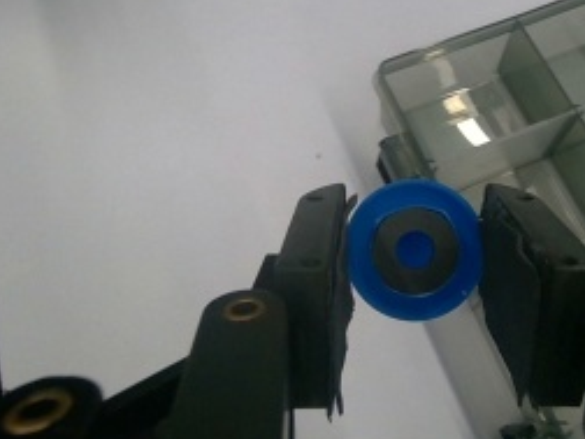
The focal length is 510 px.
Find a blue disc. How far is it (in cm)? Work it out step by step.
Location: (414, 193)
Edge pixels: (415, 180), (415, 319)
Size in pixels = 319 - 180 = 139 px
Real size ≈ 2.4 cm
Depth = focal length * real size / size in pixels = 510 * 2.4 / 139 = 8.8 cm
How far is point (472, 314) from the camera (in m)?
0.208
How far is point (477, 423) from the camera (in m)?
0.193
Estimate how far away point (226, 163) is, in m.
0.233
